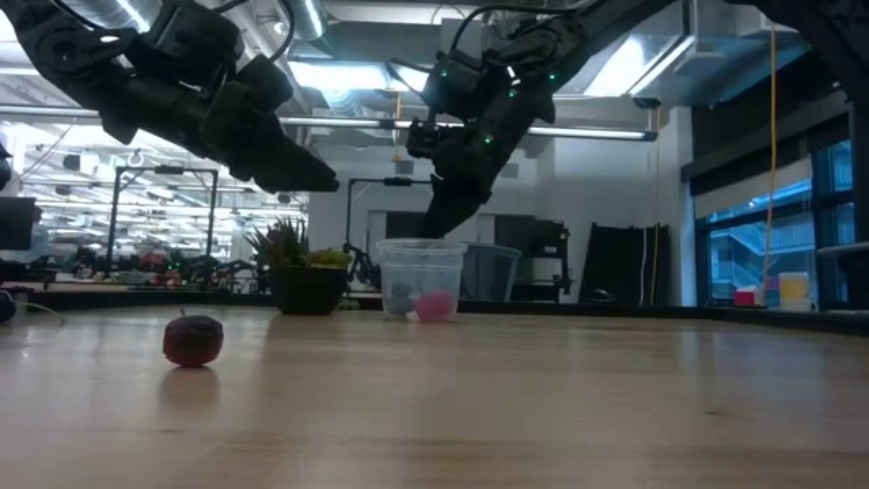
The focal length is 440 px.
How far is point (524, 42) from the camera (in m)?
0.474
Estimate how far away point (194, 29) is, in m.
0.420
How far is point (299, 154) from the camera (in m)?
0.411
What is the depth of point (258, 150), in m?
0.392
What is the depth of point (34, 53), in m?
0.382
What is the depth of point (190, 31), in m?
0.419
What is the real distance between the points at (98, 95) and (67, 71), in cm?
3.3
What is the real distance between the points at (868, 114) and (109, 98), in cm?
72.0
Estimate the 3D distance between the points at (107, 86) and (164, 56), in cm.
5.8
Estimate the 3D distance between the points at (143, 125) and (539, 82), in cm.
40.8
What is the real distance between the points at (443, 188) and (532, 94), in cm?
14.6
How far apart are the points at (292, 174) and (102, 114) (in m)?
0.187
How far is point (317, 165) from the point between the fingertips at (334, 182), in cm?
3.2
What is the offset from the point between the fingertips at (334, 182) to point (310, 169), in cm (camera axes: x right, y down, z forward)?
-1.6, -0.9, -2.9
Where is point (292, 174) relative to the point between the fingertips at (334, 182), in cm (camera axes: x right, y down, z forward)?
-3.1, -0.3, -3.5
